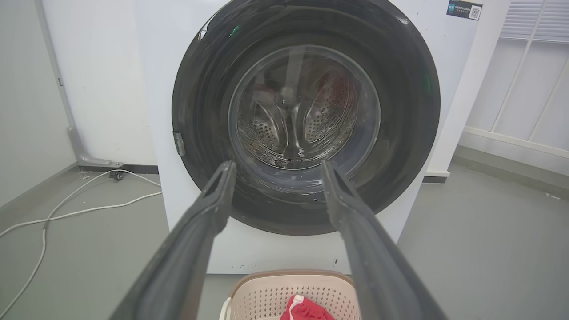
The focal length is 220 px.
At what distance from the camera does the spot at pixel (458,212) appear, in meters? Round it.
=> 0.99 m.
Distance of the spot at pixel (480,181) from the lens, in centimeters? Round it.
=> 126 cm.
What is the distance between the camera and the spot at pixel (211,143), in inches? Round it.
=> 17 in.
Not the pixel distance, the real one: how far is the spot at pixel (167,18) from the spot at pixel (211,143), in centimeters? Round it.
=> 23 cm.
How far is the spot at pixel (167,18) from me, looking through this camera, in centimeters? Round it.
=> 35 cm.
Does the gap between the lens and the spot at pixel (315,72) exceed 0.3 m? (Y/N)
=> Y.
